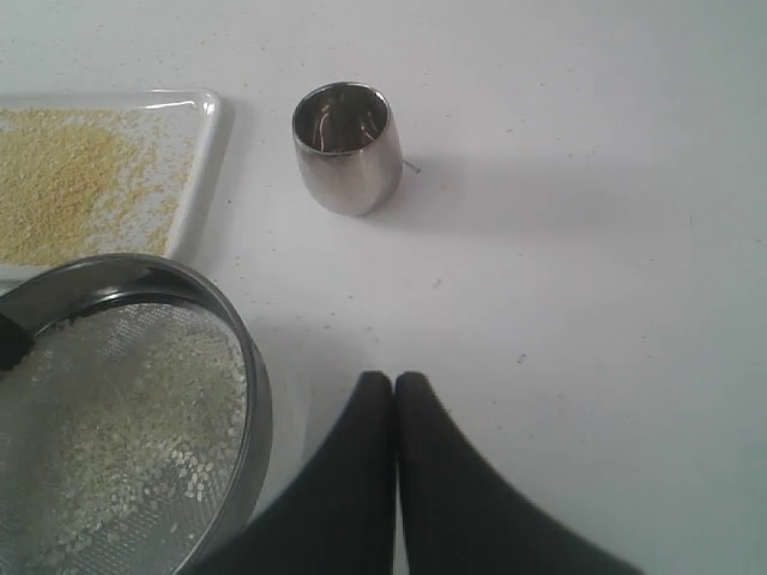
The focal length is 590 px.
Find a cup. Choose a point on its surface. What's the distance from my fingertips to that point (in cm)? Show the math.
Where the fingertips would meet: at (390, 425), depth ≈ 12.0 cm
Cup: at (344, 131), depth ≈ 44.1 cm
Forward = object depth − fingertip depth = 44.1 − 12.0 = 32.1 cm
Right of the fingertips ≈ -3.0 cm
Down from the fingertips ≈ -13.0 cm
Distance = √(forward² + right² + down²) = √(32.1² + (-3.0)² + (-13.0)²) = 34.8 cm
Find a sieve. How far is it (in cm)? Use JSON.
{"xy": [137, 401], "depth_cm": 32.7}
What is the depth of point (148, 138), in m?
0.507
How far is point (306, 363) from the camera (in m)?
0.386
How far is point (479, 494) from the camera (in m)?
0.075
